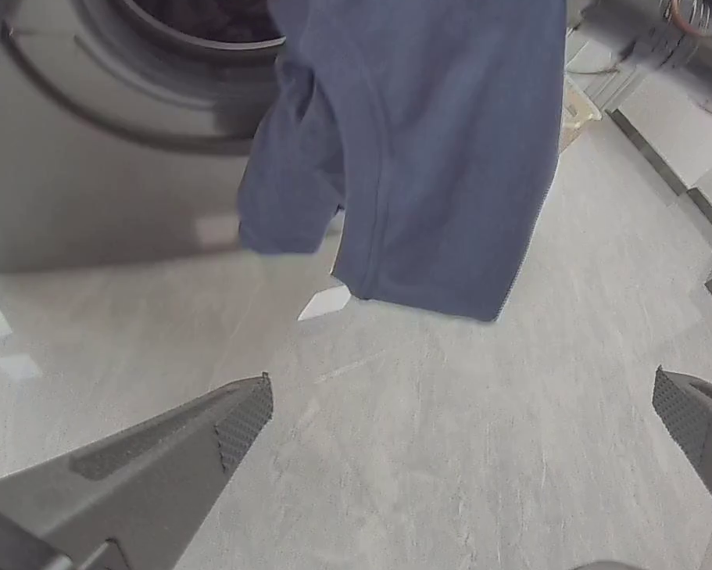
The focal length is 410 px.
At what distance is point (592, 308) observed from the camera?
969 millimetres

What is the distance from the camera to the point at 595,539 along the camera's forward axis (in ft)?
2.045

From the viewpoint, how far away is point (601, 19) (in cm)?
15.1

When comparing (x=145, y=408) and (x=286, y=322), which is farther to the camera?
(x=286, y=322)

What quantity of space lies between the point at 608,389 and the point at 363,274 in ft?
2.786

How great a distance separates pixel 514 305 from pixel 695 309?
102.2cm

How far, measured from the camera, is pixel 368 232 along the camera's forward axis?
23.6 centimetres

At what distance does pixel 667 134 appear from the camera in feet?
6.124

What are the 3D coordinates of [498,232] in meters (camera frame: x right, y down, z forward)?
(0.079, -0.028, 0.217)

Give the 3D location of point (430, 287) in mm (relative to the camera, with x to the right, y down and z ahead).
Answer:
(45, 2, 249)

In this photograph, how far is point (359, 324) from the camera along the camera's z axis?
0.689m

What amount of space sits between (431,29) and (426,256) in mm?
129

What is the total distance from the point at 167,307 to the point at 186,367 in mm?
88

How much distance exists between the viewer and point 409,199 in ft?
0.719

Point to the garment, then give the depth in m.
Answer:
[425, 93], 0.191 m

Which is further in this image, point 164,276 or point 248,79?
point 164,276

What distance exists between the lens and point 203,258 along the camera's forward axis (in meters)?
0.630

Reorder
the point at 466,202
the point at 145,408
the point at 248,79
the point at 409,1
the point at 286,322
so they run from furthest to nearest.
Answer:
1. the point at 286,322
2. the point at 145,408
3. the point at 248,79
4. the point at 466,202
5. the point at 409,1
